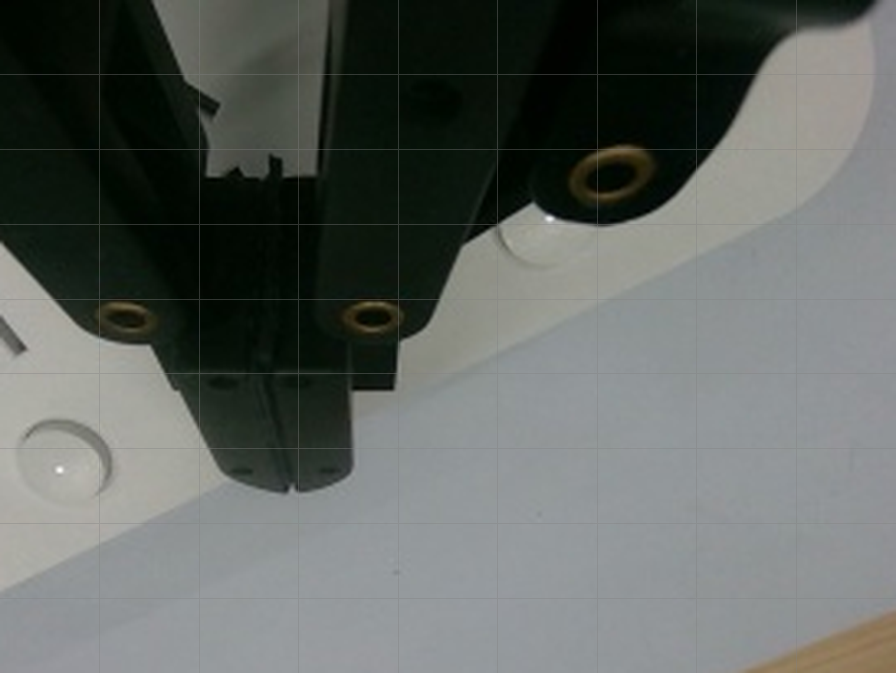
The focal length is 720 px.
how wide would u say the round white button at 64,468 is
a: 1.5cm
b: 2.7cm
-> a
